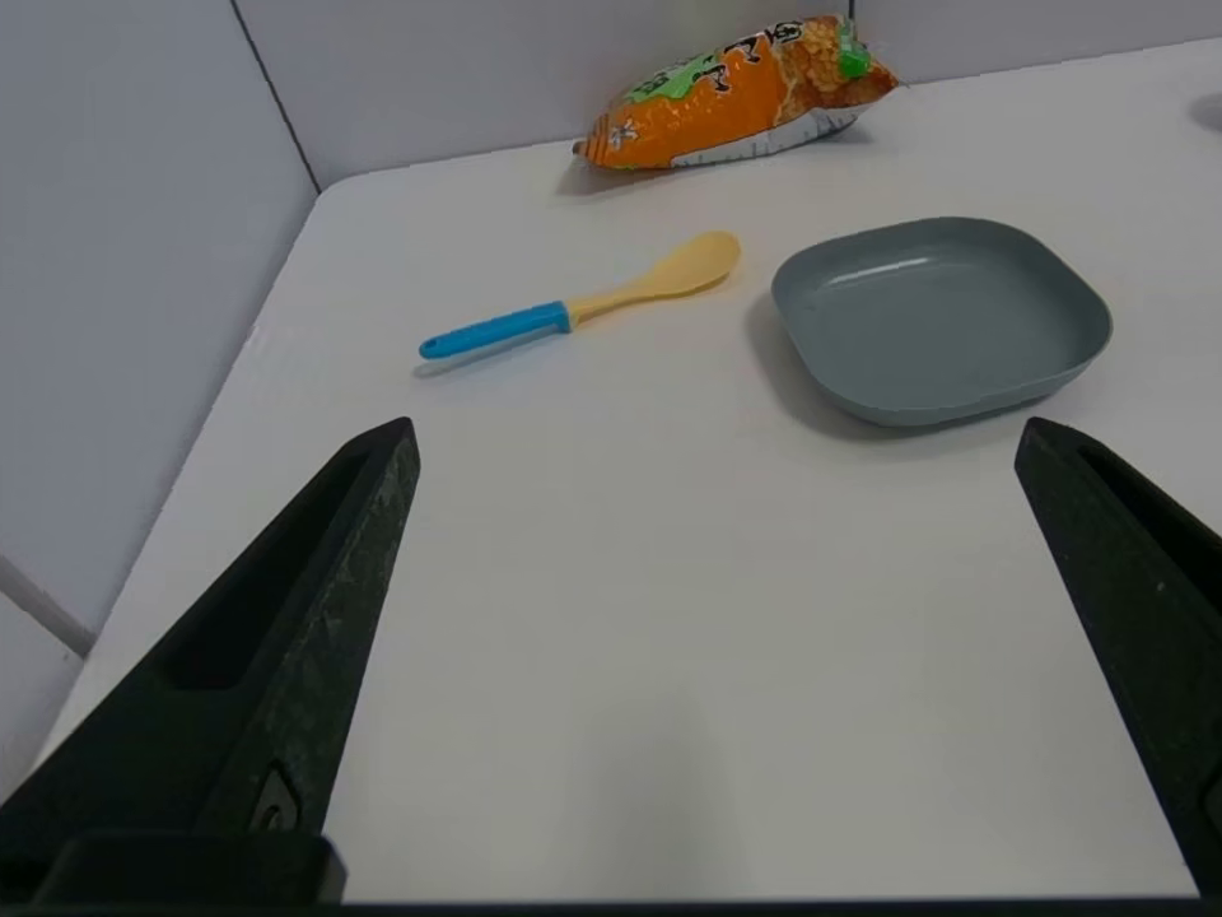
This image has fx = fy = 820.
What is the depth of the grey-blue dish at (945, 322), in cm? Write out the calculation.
Physical span ~ 13.1 cm
Edges: (798, 350), (1087, 286)
Apparent span = sqrt((1087 - 798)**2 + (350 - 286)**2) = 296 px
Distance from the camera = focal length * physical span / apparent span = 820 * 13.1 / 296 = 36.3 cm
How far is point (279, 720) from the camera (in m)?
0.077
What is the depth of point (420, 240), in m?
0.534
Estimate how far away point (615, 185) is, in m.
0.547
